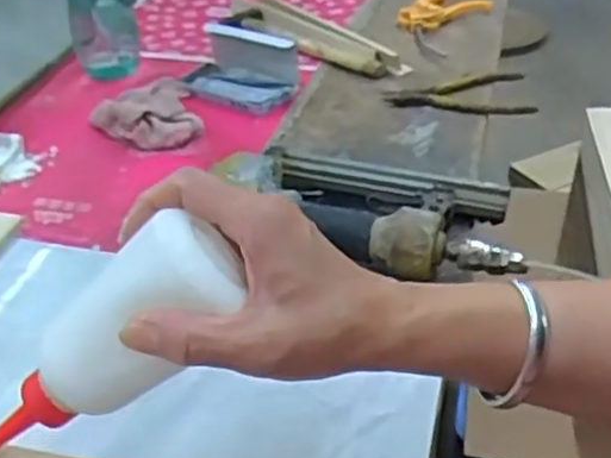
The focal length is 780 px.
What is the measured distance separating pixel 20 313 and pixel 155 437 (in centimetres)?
15.8

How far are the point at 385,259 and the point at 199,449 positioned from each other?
198mm

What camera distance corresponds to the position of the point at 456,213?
633 millimetres

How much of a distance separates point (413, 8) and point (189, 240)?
2.436 ft

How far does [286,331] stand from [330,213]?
0.26 metres

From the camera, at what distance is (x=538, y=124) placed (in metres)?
2.42

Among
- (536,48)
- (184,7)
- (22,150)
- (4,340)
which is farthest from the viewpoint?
(536,48)

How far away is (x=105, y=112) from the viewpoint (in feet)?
2.59

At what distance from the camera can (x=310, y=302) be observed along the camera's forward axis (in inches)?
13.46

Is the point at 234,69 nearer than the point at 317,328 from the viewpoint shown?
No

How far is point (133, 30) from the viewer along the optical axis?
1.01 metres

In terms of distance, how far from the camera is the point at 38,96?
2.858 ft

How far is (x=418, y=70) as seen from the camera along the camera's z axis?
880 mm

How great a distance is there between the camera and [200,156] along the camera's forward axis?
770 millimetres

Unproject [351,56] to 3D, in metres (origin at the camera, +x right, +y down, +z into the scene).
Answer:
(0.054, -0.201, 0.903)

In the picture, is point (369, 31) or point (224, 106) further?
point (369, 31)

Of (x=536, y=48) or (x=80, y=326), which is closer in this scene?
(x=80, y=326)

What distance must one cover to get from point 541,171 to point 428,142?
2.299 ft

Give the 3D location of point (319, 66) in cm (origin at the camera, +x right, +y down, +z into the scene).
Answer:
(1.7, -19.2, 91.3)

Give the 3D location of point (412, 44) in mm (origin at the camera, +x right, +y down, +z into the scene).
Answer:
(131, -227, 955)

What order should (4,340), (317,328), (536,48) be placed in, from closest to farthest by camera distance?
1. (317,328)
2. (4,340)
3. (536,48)

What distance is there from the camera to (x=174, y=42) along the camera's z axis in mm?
1006

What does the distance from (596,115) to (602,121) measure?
2.1 cm
